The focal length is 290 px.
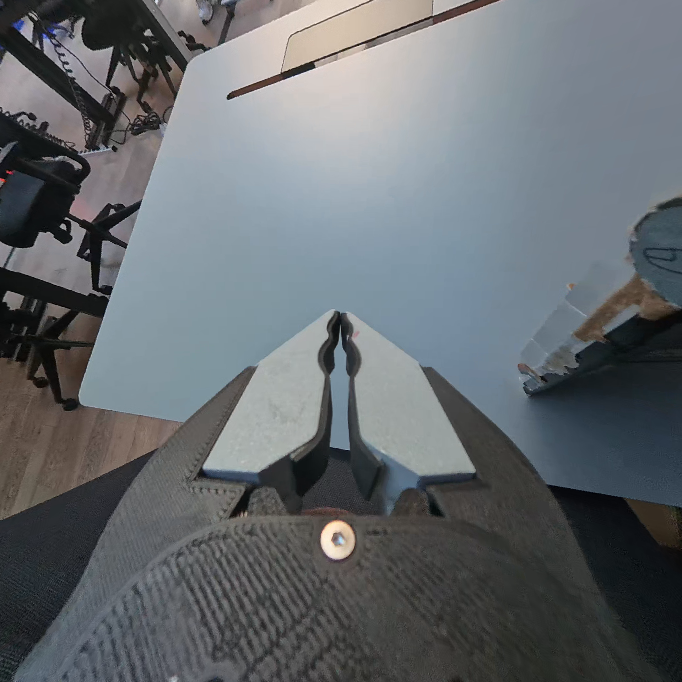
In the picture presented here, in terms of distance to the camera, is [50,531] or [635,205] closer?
[50,531]

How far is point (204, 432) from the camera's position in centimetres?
7.3

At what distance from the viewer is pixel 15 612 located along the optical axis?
6.42 inches

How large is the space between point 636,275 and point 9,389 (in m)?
3.012

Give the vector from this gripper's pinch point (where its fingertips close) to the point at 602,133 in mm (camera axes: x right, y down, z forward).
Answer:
(259, -190, 131)

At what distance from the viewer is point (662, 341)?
4.20 inches

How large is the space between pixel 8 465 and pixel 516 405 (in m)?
2.725

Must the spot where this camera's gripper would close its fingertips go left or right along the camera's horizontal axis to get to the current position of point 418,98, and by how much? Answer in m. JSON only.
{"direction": "right", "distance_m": 0.102}

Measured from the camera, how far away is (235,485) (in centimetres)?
6.2

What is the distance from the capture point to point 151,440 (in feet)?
4.562

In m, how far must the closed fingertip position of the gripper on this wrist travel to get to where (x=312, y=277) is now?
0.223

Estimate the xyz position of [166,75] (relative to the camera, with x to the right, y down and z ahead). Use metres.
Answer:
(-1.231, -1.879, 2.022)

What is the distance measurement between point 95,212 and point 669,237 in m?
3.000

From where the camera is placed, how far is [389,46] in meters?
0.423

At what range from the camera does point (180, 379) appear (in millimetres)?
393

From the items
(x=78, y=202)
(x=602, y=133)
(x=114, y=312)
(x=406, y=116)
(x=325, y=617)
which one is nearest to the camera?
(x=325, y=617)

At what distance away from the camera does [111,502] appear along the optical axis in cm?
23.9

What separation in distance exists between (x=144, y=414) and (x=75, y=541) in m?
0.217

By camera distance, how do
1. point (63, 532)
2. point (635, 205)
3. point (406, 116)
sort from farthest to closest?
point (406, 116)
point (635, 205)
point (63, 532)

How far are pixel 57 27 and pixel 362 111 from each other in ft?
18.584

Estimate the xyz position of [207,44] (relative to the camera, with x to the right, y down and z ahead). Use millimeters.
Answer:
(-1018, -2255, 2179)

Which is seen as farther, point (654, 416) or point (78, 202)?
point (78, 202)

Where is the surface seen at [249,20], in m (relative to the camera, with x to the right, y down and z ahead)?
(-0.653, -2.295, 2.051)

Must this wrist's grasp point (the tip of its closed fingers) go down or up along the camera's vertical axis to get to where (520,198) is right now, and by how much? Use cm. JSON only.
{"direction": "up", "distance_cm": 13.2}

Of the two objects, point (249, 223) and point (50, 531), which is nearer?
point (50, 531)

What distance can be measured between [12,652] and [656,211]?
32.1 centimetres

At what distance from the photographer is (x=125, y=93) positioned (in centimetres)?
249.3
